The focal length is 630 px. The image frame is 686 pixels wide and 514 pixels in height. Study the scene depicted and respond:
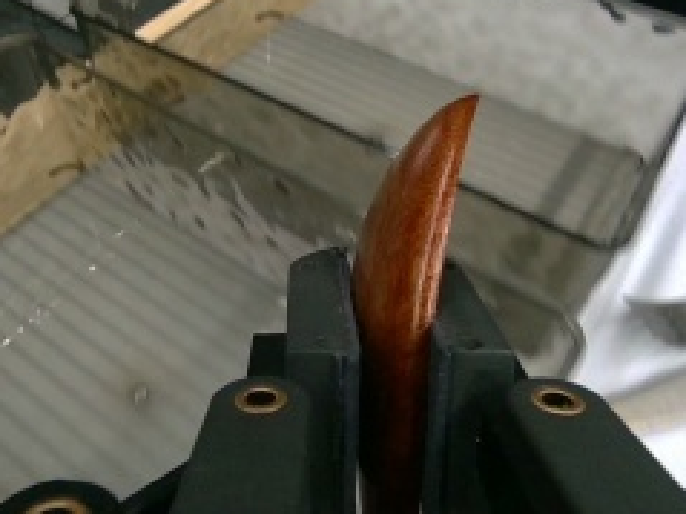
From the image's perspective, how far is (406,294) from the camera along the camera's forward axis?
3.28 inches

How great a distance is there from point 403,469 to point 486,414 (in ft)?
0.050

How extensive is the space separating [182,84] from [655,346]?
0.234m

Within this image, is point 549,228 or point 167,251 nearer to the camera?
point 549,228

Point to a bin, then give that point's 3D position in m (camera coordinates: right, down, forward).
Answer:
(64, 334), at (-0.119, 0.033, 0.260)

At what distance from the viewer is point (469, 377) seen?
7.7 centimetres

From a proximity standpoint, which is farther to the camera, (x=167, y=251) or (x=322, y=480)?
(x=167, y=251)

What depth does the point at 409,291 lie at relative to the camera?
83mm

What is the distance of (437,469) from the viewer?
0.080 metres

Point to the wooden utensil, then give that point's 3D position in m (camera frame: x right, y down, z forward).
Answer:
(406, 305), at (0.008, 0.006, 0.083)

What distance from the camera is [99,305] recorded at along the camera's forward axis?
27.0 centimetres

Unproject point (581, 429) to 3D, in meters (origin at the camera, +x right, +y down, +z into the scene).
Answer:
(0.025, 0.018, 0.066)

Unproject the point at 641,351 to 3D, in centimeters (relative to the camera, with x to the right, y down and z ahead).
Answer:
(12.6, 4.0, 26.9)

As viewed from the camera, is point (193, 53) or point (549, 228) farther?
point (193, 53)

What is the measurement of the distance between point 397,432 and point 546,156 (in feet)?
0.946

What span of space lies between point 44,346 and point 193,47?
19.9 cm

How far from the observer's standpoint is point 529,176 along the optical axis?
0.331 meters

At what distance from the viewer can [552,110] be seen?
35.6 cm

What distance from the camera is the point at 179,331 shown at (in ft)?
0.867
